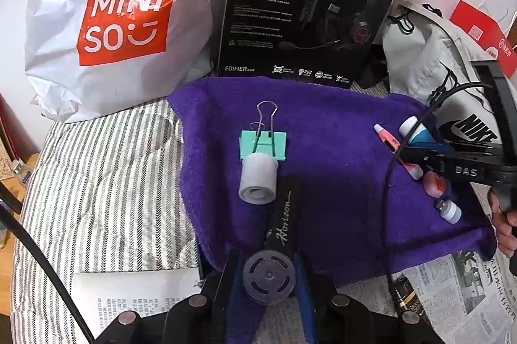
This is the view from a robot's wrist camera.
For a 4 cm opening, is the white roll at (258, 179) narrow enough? yes
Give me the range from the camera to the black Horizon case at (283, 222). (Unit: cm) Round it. 17 cm from the camera.
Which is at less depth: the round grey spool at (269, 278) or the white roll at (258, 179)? The round grey spool, by the look of it.
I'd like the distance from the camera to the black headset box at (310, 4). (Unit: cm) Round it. That's 21 cm.
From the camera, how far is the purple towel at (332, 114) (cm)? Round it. That's 27 cm.
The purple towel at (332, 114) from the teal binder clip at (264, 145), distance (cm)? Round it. That's roughly 11 cm.
